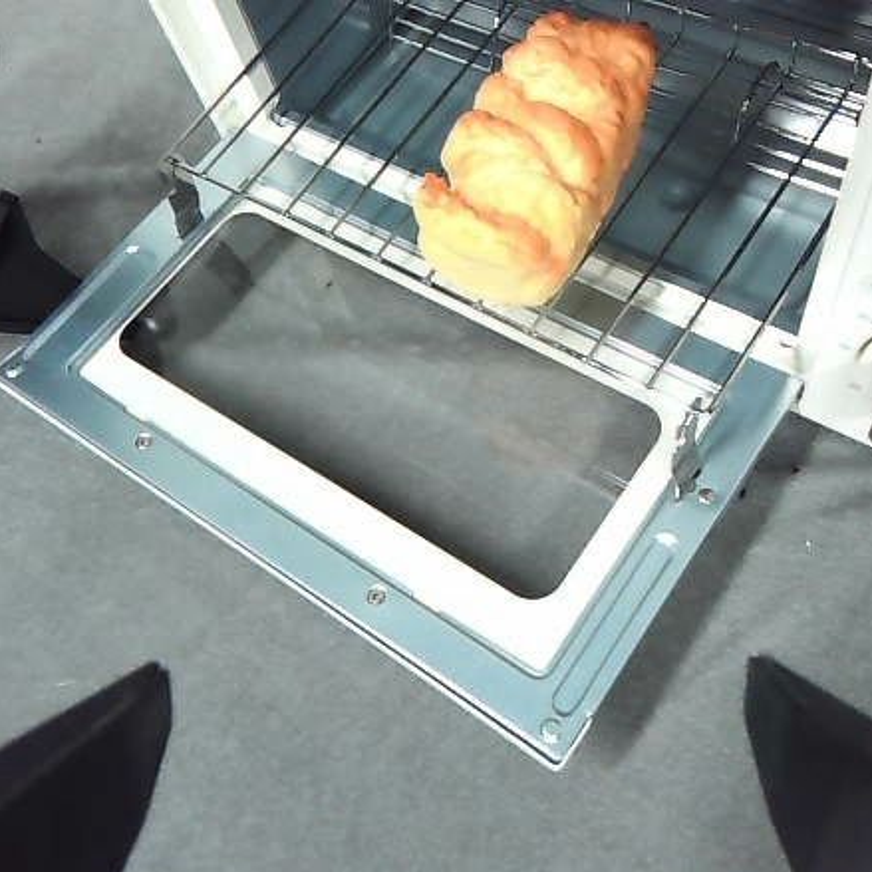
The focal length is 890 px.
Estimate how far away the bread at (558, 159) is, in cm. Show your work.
True span ≈ 5.5 cm
Edges: (471, 111), (615, 192)
Span in pixels = sqrt((615 - 471)^2 + (192 - 111)^2) = 165 px
Depth = focal length * true span / span in pixels = 890 * 5.5 / 165 = 29.7 cm
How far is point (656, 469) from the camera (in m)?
0.34
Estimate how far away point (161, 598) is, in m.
0.38
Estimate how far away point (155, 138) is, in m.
0.51
